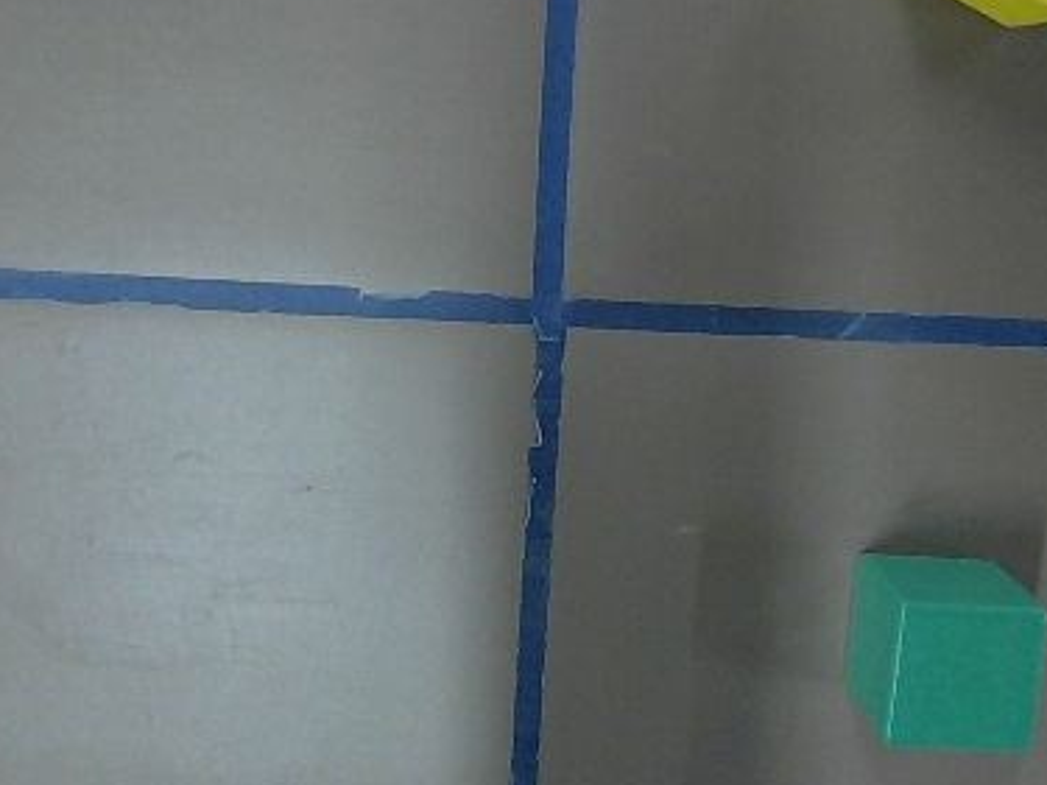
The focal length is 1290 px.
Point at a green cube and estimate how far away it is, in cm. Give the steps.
Location: (947, 652)
Edges: (850, 648), (1042, 660)
Apparent size = √((1042 - 850)² + (660 - 648)²) = 192 px
Physical size ≈ 6.3 cm
Depth = focal length · physical size / apparent size = 1290 · 6.3 / 192 = 42.3 cm
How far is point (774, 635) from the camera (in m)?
0.459
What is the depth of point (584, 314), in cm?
43.4
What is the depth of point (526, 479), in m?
0.444
